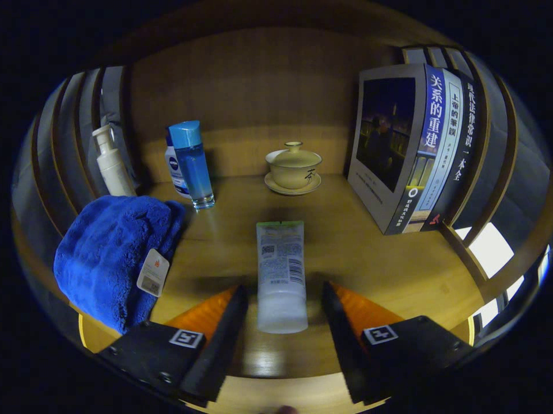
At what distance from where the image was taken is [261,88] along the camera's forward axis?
0.865ft

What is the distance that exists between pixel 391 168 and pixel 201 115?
32.5cm

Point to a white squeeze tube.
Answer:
(281, 270)

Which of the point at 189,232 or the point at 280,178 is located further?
the point at 280,178

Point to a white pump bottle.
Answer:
(112, 164)

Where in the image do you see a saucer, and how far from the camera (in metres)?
(294, 191), 0.303 metres

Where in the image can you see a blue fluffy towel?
(112, 253)

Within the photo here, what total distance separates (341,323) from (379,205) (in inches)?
8.24

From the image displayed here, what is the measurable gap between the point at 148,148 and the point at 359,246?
1.437 ft

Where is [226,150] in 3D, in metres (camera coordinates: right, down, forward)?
(-0.096, -0.124, 0.339)

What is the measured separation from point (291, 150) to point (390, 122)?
6.70 inches

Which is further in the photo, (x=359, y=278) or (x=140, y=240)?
(x=359, y=278)

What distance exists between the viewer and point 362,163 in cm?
29.0

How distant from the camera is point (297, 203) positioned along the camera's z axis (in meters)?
0.298

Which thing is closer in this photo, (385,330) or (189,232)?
(385,330)

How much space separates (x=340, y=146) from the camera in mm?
341

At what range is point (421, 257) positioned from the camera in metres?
0.185

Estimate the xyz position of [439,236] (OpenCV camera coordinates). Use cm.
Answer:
(25.4, 5.0, 20.8)

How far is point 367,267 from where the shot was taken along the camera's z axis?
18.8 centimetres

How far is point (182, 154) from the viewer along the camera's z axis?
0.216 meters

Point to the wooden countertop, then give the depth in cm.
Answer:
[388, 264], 18.6 cm

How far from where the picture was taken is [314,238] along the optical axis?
0.234 meters

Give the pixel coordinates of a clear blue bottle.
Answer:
[193,164]
